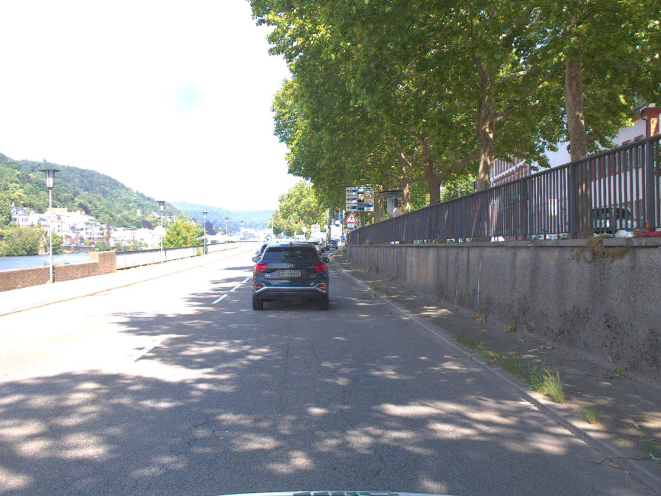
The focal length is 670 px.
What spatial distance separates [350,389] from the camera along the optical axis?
7.04m

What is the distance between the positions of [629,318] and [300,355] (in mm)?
4138

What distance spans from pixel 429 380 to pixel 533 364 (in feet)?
4.57

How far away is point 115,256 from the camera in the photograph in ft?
114

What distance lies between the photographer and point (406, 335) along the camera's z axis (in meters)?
11.2

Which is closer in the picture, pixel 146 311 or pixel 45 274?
pixel 146 311

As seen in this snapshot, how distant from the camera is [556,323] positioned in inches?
368

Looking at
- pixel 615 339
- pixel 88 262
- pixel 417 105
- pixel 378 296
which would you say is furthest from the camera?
pixel 88 262

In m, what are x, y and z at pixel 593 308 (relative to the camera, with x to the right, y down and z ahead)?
(3.21, 0.71, 8.26)

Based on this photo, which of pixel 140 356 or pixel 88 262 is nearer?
pixel 140 356

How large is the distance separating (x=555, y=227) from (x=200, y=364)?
5430 millimetres

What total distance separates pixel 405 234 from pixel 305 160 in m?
25.4

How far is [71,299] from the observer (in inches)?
760

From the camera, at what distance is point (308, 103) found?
33915 mm

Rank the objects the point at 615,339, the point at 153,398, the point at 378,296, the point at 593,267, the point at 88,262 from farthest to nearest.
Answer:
the point at 88,262 > the point at 378,296 > the point at 593,267 > the point at 615,339 > the point at 153,398

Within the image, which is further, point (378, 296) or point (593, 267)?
point (378, 296)

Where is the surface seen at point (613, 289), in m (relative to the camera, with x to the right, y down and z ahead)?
(3.23, 0.45, 7.72)

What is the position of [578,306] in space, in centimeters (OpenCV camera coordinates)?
(319, 71, 867)

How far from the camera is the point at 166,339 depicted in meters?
10.4

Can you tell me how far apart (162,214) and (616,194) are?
41258mm

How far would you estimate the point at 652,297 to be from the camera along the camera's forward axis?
688cm

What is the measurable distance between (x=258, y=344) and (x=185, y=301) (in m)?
8.24

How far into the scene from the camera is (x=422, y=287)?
1949 centimetres
